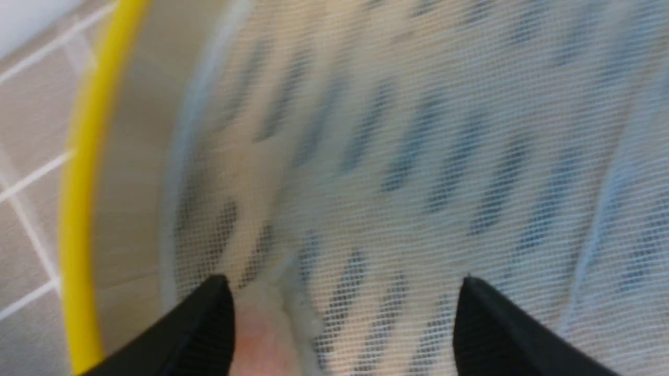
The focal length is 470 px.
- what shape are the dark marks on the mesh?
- short slanted dashes
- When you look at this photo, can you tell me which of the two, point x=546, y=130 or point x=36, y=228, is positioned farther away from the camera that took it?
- Depth comparison of point x=546, y=130 and point x=36, y=228: the farther is point x=36, y=228.
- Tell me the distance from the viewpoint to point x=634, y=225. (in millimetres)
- Looking through the camera, point x=634, y=225 is about 126 mm away.
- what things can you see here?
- pale mesh with dark dashes, a yellow edge, tiles, a pinkish object, gripper fingers
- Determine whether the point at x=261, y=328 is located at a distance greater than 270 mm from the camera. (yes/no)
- No
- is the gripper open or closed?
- it's open, with a clear gap between the fingers.
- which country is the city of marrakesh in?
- morocco
